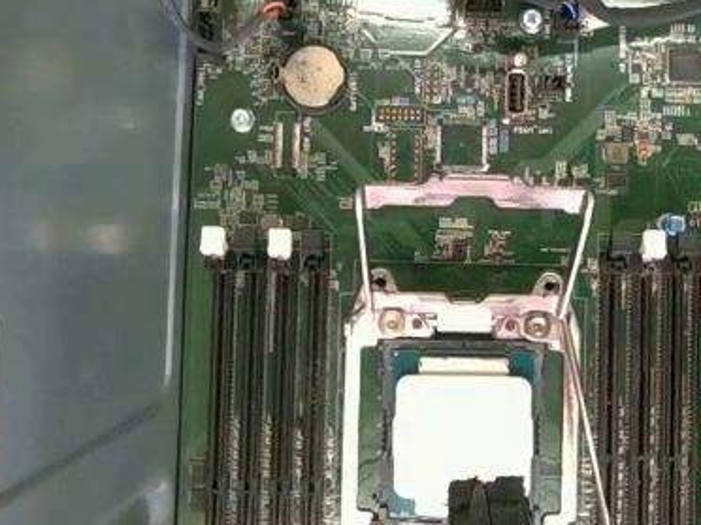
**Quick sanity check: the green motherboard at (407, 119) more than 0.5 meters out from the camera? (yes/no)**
no

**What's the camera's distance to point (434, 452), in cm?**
Approximately 23.6 centimeters.

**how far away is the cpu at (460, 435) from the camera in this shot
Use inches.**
About 9.3 inches from the camera.

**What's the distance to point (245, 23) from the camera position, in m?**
Its depth is about 0.243 meters.

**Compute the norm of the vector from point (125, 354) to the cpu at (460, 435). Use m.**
About 0.102 meters.

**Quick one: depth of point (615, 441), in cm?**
Its depth is about 23.6 centimeters.

